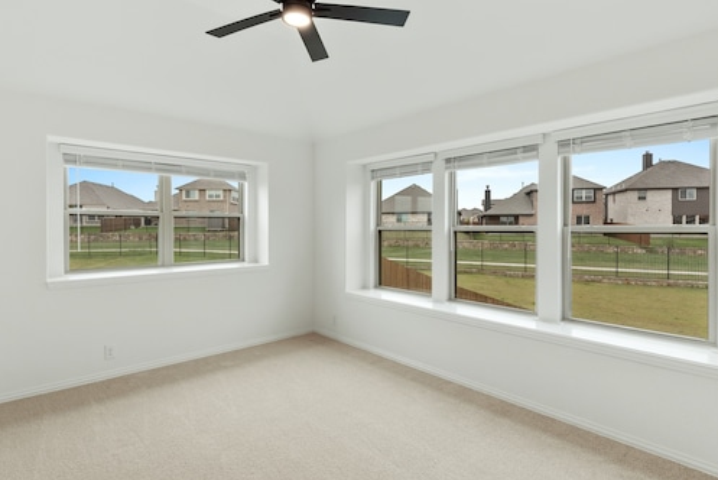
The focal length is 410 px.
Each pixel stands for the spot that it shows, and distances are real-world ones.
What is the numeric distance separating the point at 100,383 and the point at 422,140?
11.3ft

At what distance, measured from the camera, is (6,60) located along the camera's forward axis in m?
2.72

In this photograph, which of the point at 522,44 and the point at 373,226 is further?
the point at 373,226

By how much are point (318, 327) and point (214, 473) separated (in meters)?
2.72

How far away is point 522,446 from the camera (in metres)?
2.60

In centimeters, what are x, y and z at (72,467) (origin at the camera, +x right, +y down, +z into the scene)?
(-158, 125, 231)

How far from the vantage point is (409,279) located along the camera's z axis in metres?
4.49

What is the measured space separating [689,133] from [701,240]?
2.21ft

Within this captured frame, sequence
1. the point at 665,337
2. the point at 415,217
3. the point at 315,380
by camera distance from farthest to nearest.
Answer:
the point at 415,217
the point at 315,380
the point at 665,337

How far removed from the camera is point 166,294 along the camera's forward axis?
385 centimetres

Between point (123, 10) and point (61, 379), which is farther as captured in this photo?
point (61, 379)

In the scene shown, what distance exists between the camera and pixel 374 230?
4.74 m

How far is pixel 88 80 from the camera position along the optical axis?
3.06 metres

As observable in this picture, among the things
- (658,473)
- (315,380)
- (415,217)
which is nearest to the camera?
(658,473)

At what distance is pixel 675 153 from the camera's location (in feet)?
8.87

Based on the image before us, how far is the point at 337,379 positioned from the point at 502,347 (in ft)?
4.51

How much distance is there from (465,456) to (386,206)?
2.72 meters

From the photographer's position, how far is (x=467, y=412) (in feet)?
9.89

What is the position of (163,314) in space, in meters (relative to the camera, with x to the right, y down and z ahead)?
(-1.82, 0.69, 3.84)

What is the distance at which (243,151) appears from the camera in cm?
430

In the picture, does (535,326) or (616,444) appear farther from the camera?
(535,326)

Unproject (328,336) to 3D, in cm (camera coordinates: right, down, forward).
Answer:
(-36, 109, 482)

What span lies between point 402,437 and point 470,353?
1037 mm
